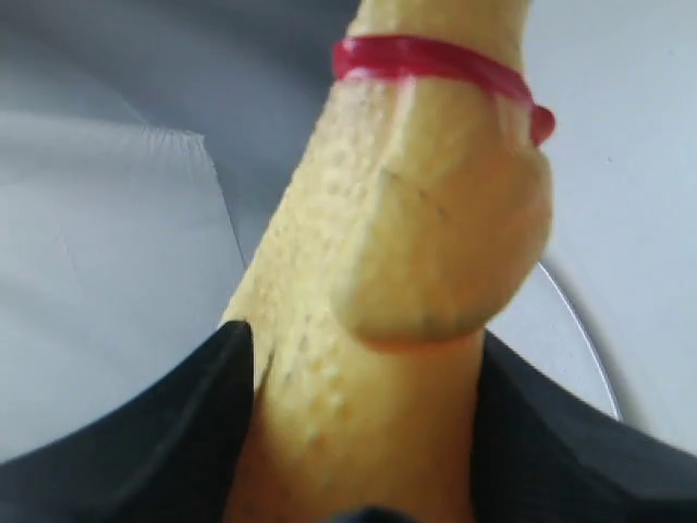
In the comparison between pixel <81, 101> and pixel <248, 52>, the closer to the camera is pixel <81, 101>.
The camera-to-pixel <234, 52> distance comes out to 0.86 meters.
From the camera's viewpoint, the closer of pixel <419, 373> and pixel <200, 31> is pixel <419, 373>.
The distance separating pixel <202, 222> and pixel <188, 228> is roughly 0.02 meters.
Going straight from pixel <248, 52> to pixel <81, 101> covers 0.27 meters.
